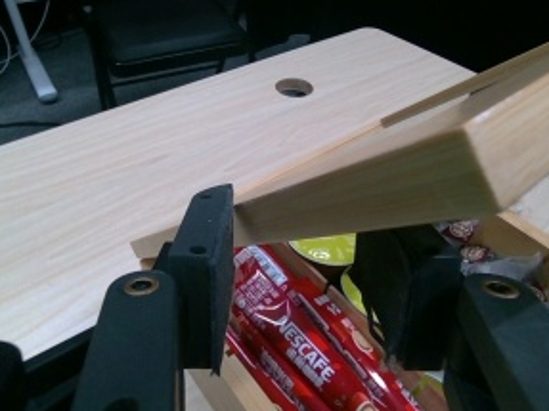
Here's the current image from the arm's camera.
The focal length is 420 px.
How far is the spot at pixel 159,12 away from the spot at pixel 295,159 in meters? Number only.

0.978

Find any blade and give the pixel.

Not in frame.

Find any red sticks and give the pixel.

307,339

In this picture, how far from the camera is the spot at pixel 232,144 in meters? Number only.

0.450

